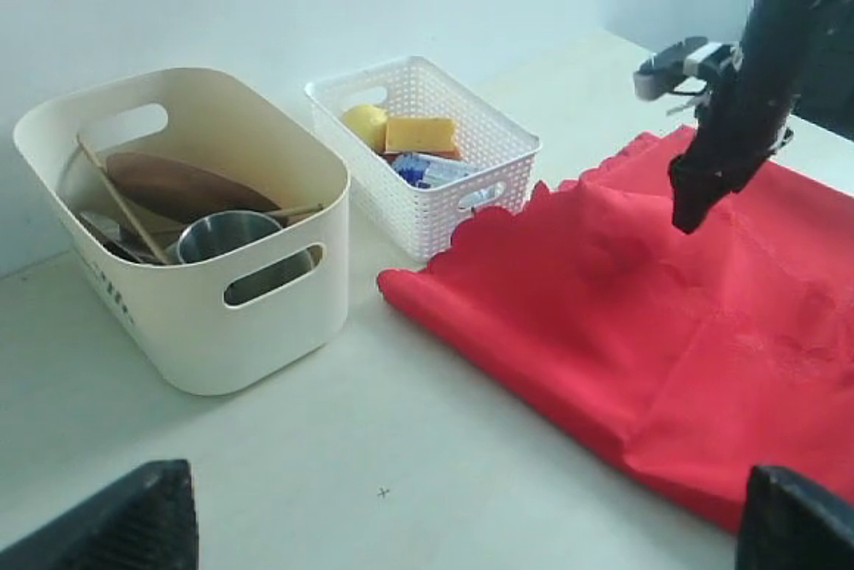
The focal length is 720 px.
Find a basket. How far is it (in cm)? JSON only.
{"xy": [211, 346], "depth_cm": 50.1}
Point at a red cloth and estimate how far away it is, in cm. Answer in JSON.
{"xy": [770, 338], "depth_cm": 62.2}
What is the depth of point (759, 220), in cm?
73.6
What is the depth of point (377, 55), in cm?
78.2
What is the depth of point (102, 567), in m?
0.091
